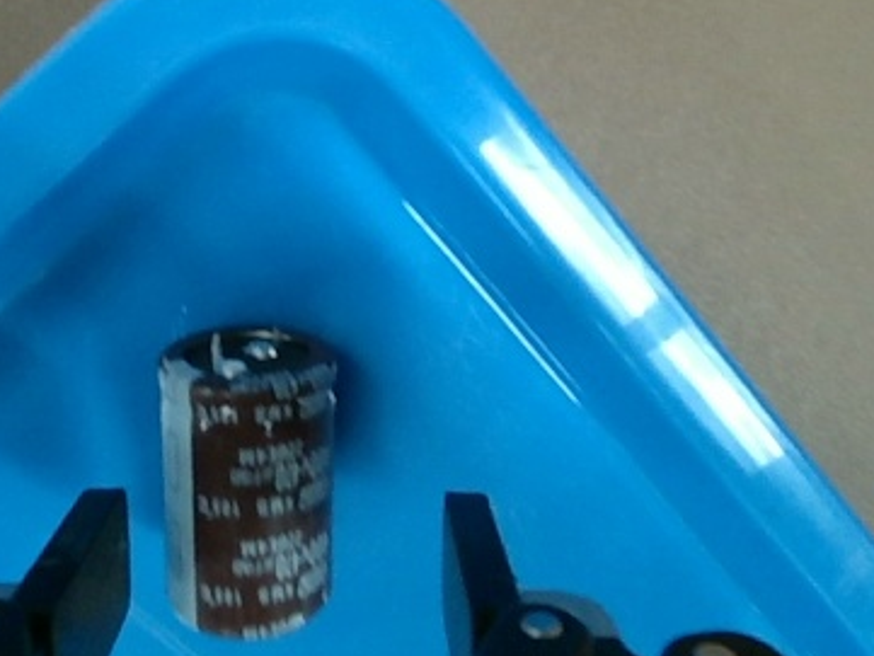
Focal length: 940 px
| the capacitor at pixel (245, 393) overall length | 5.1 centimeters |
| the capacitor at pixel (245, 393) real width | 2.7 centimeters |
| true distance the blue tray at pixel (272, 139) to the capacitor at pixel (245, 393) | 4.6 centimeters |
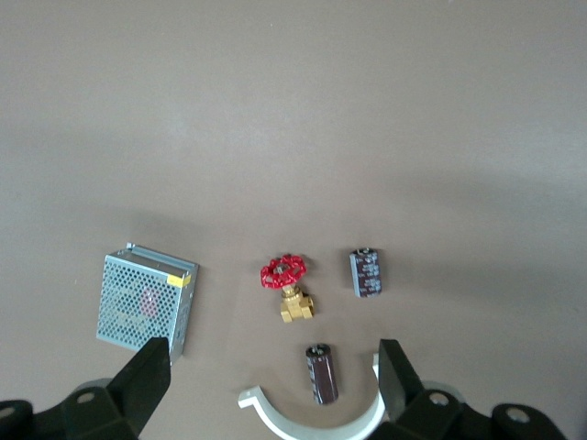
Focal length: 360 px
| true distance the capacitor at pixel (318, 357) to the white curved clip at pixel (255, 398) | 9.9 centimeters |
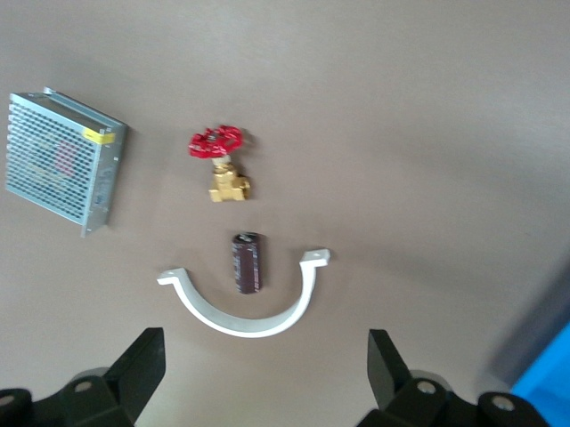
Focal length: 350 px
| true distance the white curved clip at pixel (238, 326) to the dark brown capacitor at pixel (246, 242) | 11.6 centimeters |
